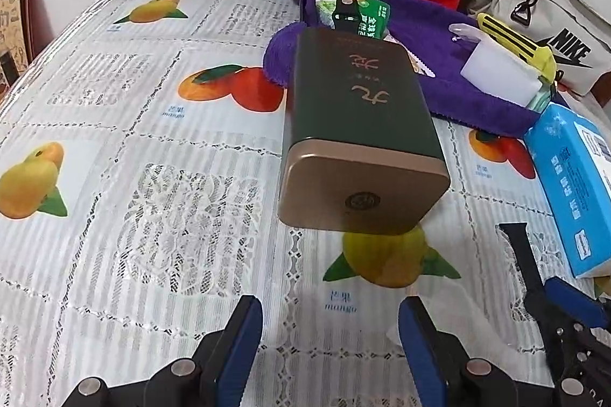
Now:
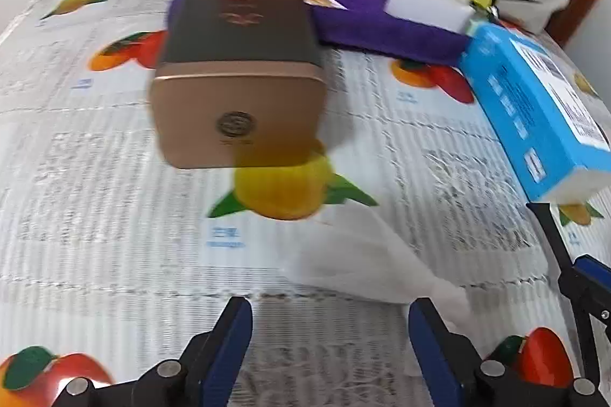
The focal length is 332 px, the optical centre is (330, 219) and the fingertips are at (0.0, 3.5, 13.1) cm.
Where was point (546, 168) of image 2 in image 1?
[592, 248]
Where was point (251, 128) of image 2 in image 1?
[373, 205]
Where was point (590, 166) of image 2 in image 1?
out of view
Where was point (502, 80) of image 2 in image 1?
[564, 162]
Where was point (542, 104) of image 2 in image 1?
[596, 189]
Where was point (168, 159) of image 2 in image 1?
[282, 217]
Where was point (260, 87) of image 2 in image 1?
[396, 177]
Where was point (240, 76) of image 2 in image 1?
[383, 165]
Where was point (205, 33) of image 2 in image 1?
[339, 106]
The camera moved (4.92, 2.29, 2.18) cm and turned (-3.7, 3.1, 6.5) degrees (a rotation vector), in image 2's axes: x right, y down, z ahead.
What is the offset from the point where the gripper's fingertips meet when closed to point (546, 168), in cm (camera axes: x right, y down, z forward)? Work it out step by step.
Same point in image 1: (592, 248)
Lens distortion: too large to triangulate
Depth ≈ 19.3 cm
Right of the camera ≈ 15.0 cm
Down from the camera ≈ -3.6 cm
Offset = (right, down, depth) - fingertips = (15.0, -3.6, 19.3) - (0.0, 3.5, 13.1) = (15.0, -7.1, 6.2) cm
If I closed now, would that point be between the fingertips? no
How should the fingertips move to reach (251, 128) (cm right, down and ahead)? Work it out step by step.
Same point in image 1: (373, 205)
Lens distortion: small
Corrected for the turn = (373, 205) rotated by (3.7, -3.1, -6.5) degrees = (352, 180)
Shift in x = 352 - 251 = 101 px
Pixels from centre = 352 - 330 = 22 px
Depth = (focal length · move right - pixels from centre · move ahead) / shift = (332 · 4.92 - 22 · 2.18) / 101 = (1633.44 - 47.96) / 101 = 1585.48 / 101 = 15.7 cm
Right of the camera ≈ -3.9 cm
Down from the camera ≈ -4.5 cm
Offset = (right, down, depth) - fingertips = (-3.9, -4.5, 15.7) - (0.0, 3.5, 13.1) = (-3.9, -8.0, 2.6) cm
If I closed now, would that point be between the fingertips? no
